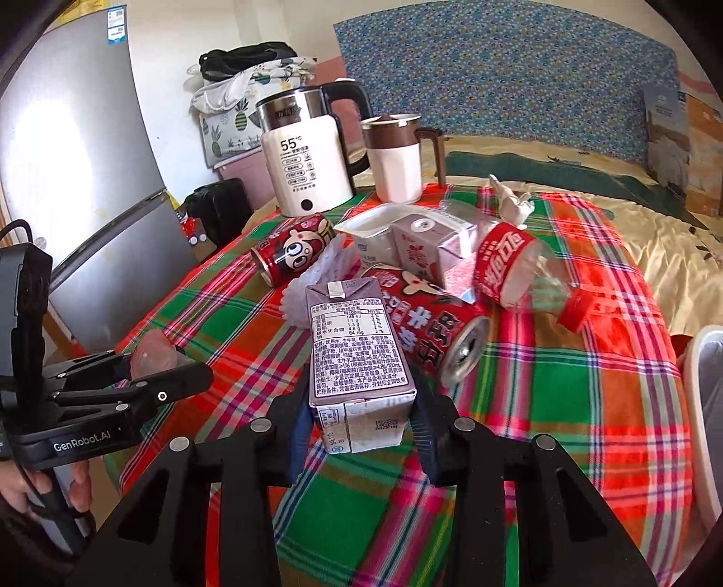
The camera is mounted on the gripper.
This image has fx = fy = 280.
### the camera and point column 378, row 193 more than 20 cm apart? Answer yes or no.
yes

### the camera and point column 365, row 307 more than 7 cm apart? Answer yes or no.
yes

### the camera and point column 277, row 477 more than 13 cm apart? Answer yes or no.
no

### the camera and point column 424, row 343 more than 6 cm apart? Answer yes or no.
yes

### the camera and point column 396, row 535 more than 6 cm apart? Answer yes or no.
yes

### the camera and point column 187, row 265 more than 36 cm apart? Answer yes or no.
yes

